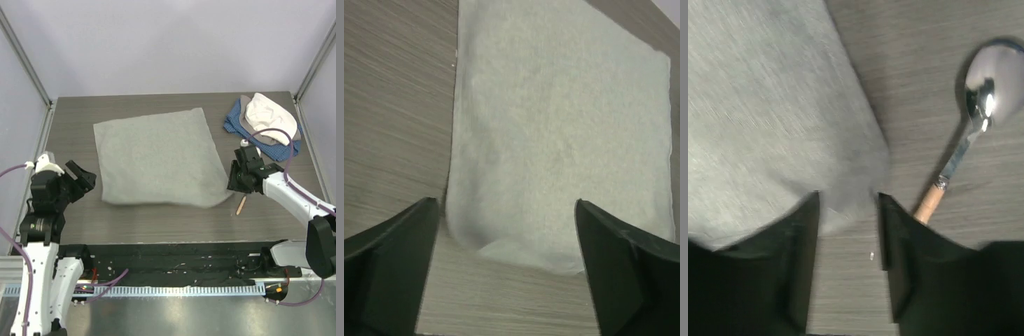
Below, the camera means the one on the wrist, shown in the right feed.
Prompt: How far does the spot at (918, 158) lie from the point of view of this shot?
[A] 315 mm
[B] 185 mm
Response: [B]

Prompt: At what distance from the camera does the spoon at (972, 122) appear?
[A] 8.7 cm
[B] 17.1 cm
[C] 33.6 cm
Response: [B]

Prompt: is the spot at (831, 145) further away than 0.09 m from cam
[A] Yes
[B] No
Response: [A]

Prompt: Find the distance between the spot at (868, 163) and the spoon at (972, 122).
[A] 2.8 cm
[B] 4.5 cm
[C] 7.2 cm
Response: [C]

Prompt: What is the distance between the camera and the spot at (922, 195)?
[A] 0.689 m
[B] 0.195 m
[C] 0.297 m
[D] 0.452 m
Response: [B]

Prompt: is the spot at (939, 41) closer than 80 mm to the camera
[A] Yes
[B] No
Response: [B]

